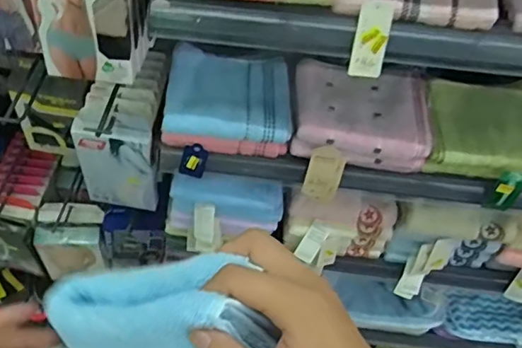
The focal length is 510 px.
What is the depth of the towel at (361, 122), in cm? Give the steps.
Opposite edges: (295, 107), (431, 129)
True size ≈ 20.7 cm
Size in pixels = √((431 − 295)² + (129 − 107)²) = 138 px
Distance from the camera = focal length × true size / size in pixels = 510 × 20.7 / 138 = 76.5 cm
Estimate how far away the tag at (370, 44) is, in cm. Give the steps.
Opposite edges: (379, 1), (363, 77)
True size ≈ 8.7 cm
Size in pixels = √((379 − 363)² + (77 − 1)²) = 78 px
Distance from the camera = focal length × true size / size in pixels = 510 × 8.7 / 78 = 56.9 cm
